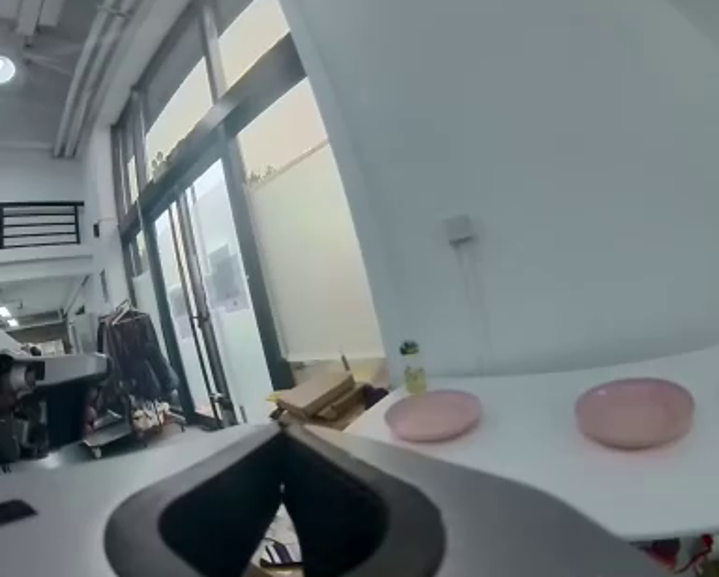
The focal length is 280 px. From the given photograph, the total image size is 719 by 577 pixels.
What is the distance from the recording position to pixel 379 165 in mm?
1039

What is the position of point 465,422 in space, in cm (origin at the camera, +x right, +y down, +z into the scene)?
(26.8, 32.3, 66.5)

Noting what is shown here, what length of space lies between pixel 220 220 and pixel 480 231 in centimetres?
180.4

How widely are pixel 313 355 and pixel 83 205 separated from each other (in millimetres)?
5032

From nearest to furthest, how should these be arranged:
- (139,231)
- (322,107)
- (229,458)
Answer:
(229,458)
(322,107)
(139,231)

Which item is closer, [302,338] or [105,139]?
[302,338]

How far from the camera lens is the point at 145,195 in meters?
2.34

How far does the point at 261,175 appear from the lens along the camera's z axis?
5.721 ft

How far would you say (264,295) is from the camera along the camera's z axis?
1.79 m

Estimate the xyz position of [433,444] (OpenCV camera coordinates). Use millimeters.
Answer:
(183, 359, 624)

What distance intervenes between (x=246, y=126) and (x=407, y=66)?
4.454ft

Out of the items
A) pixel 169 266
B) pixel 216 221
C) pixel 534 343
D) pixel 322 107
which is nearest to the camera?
pixel 534 343

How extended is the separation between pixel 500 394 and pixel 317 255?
114.9 cm

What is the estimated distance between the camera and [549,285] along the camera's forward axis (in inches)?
33.35

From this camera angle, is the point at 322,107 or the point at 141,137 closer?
the point at 322,107

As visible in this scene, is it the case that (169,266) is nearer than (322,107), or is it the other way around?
(322,107)

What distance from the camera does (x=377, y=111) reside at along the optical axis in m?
1.01

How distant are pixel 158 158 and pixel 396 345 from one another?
2.76 meters

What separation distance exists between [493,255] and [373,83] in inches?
30.95

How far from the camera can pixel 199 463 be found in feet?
0.23

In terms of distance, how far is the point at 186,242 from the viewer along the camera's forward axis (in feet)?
7.03

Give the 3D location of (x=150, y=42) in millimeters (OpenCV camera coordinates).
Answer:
(-2322, -3055, 2122)

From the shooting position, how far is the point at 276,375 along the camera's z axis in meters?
1.80
